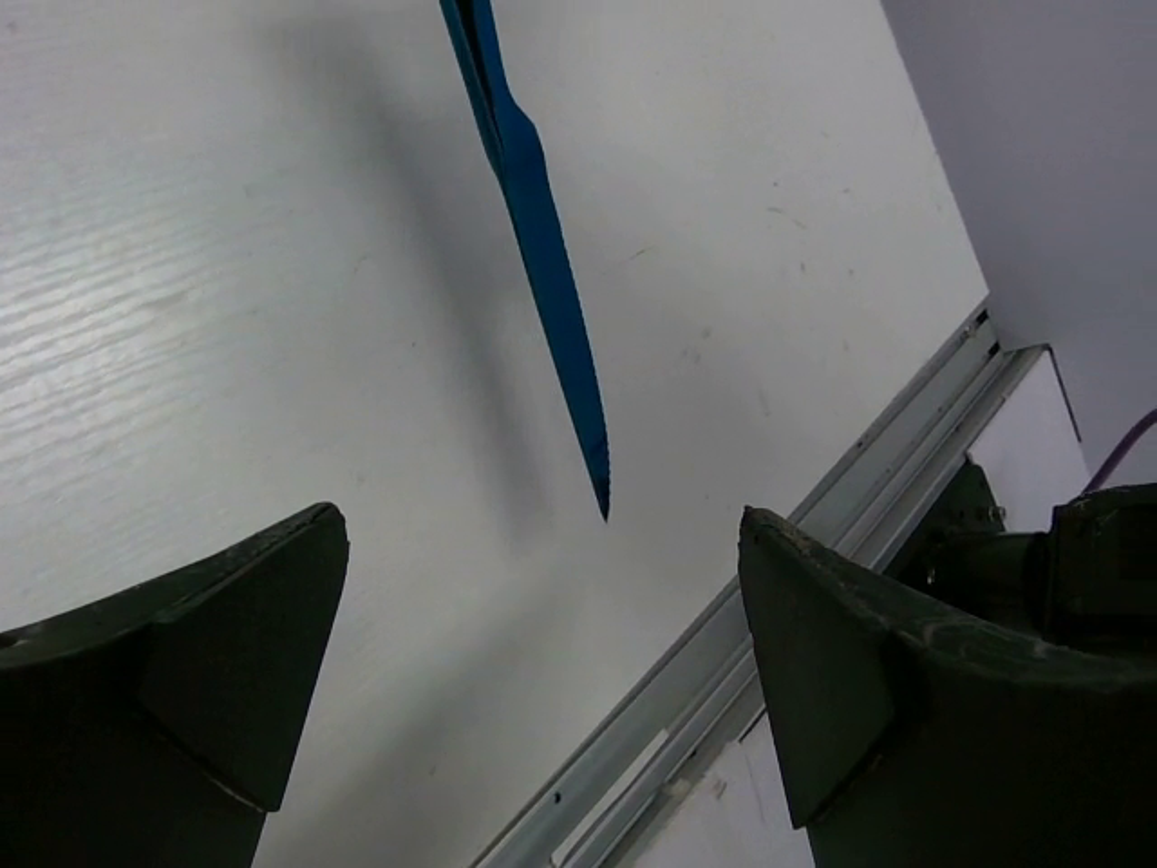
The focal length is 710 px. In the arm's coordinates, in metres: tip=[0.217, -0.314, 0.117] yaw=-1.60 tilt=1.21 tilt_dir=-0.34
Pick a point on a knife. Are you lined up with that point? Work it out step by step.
Knife: pixel (545, 272)
Spot straight below the gripper: (346, 546)
Offset right in the image ≈ 0.024 m
Offset up in the image ≈ 0.075 m
Image right, in the arm's axes = (cos(yaw), sin(yaw)) = (cos(-1.60), sin(-1.60)) = (-0.029, -1.000)
Image up, in the arm's axes = (-sin(yaw), cos(yaw)) = (1.000, -0.029)
Move = offset right · image right + offset up · image up = 0.024 · (-0.029, -1.000) + 0.075 · (1.000, -0.029) = (0.074, -0.026) m
Goal = tip + move = (0.217, -0.314) + (0.074, -0.026) = (0.291, -0.340) m
Length of the move = √(0.074² + (-0.026)²) = 0.078 m
Lined up (within 0.02 m)? 0.078 ≥ 0.02, so no
